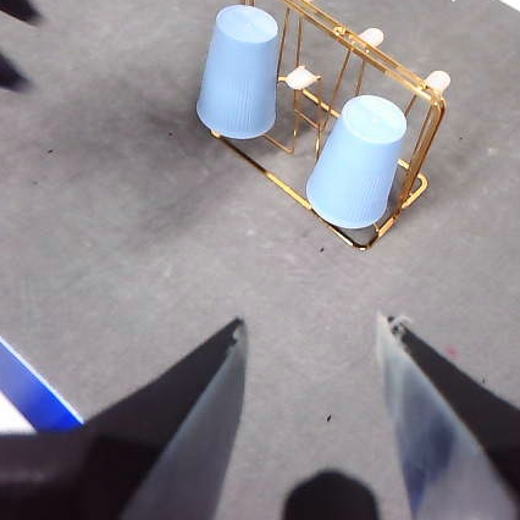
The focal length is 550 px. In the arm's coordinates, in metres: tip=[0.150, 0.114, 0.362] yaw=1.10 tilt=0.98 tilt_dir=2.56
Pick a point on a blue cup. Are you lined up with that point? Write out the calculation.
Blue cup: pixel (236, 104)
Going straight down, the gripper lands at: (242, 518)
Gap right in the picture ≈ -0.042 m
Gap up in the picture ≈ 0.333 m
Picture right, in the arm's axes = (cos(yaw), sin(yaw)) = (cos(1.10), sin(1.10)) = (0.454, 0.891)
Picture up, in the arm's axes = (-sin(yaw), cos(yaw)) = (-0.891, 0.454)
Move = gap right * picture right + gap up * picture up = -0.042 * (0.454, 0.891) + 0.333 * (-0.891, 0.454) = (-0.316, 0.114) m
Goal = tip + move = (0.150, 0.114) + (-0.316, 0.114) = (-0.166, 0.228) m
Length of the move = sqrt((-0.316)^2 + 0.114^2) = 0.336 m
Lined up (within 0.02 m)? 0.336 >= 0.02, so no
